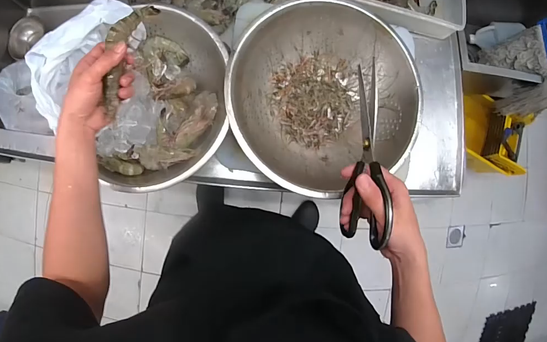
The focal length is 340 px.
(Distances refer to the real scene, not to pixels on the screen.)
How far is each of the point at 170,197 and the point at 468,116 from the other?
135.9cm

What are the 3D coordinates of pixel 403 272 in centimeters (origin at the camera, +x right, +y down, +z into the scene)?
(18.1, 14.0, 42.4)

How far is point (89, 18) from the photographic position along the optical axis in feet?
1.534

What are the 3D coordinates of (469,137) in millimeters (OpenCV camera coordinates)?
(852, -102, 1277)

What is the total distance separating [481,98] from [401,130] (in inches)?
39.66

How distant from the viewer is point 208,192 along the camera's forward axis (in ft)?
4.967

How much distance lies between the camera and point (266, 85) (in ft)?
2.061

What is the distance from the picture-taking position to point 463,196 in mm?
1529

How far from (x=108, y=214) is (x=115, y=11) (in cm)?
123.0

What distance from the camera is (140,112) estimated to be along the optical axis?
57.7cm

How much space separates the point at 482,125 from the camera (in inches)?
50.62

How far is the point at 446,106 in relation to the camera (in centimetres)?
69.5

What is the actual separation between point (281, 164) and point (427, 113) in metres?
0.372

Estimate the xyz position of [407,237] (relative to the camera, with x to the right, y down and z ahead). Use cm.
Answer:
(17.2, 8.7, 40.4)

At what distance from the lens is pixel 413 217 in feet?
1.387

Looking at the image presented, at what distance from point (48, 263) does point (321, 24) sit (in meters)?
0.596

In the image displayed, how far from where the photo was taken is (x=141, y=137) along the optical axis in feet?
1.900

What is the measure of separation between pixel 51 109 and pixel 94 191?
0.208 metres
